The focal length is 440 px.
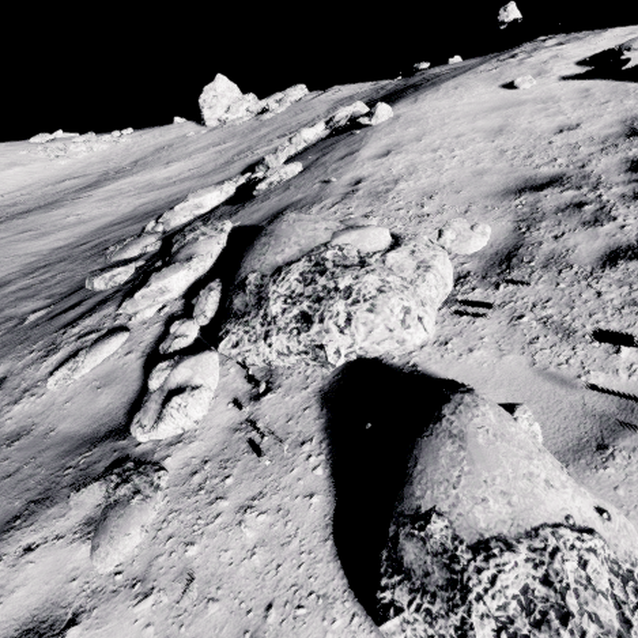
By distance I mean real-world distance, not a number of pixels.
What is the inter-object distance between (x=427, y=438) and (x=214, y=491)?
1787 mm

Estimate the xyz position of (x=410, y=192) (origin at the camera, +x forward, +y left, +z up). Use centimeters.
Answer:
(653, -142, 198)

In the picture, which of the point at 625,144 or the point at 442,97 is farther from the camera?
the point at 442,97

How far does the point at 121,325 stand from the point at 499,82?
10614 millimetres

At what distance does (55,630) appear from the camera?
3.07 meters

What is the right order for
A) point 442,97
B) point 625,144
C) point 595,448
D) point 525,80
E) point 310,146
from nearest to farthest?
point 595,448, point 625,144, point 525,80, point 442,97, point 310,146

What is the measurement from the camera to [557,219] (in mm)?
5266

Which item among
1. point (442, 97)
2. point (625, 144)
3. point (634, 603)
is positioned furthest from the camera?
point (442, 97)

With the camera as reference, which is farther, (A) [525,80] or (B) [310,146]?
(B) [310,146]

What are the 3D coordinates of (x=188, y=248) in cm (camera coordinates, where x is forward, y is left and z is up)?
(664, 196, 110)

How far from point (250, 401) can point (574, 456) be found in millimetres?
2746

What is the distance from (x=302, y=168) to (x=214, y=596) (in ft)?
28.1

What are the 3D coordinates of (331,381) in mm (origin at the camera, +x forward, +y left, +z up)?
(4226, -128, -580)

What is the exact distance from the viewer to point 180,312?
592cm

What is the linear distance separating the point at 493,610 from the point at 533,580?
25 centimetres

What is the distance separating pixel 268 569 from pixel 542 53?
13.9 meters

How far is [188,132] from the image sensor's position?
3061 centimetres

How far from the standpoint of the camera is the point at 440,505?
102 inches

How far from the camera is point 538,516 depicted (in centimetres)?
238

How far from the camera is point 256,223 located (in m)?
7.55

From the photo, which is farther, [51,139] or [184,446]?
[51,139]

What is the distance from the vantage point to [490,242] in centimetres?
523

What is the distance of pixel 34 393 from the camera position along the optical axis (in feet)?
18.7
